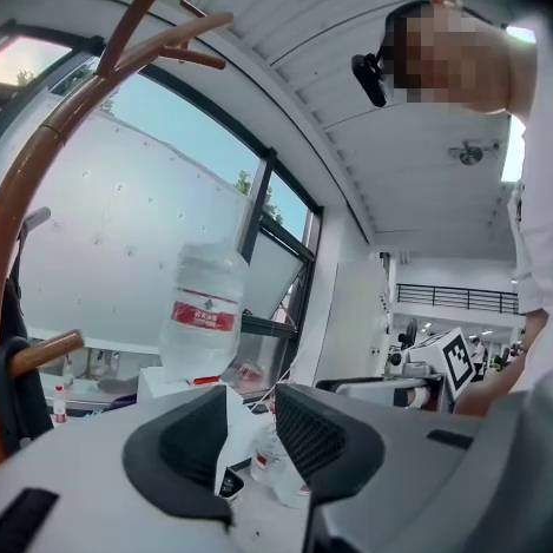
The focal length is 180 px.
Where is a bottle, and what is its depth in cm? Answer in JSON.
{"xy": [198, 341], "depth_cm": 50.1}
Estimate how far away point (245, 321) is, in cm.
131.5
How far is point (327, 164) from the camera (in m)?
1.37
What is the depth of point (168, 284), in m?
0.97
